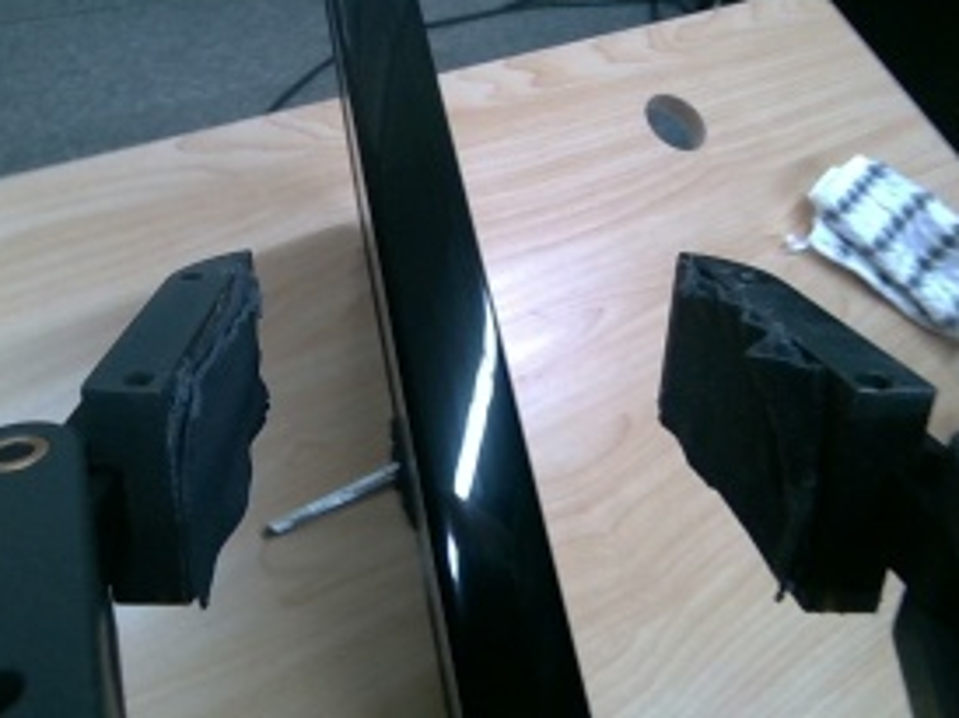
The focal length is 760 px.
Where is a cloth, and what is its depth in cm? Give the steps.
Pixel: (946, 267)
Edge pixels: (892, 303), (946, 209)
Size in pixels = √((946 - 892)² + (303 - 209)²) = 108 px
Real size ≈ 7.1 cm
Distance = focal length · real size / size in pixels = 760 · 7.1 / 108 = 50.0 cm
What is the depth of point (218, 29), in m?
1.29
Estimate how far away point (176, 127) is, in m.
1.19
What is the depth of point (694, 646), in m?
0.38
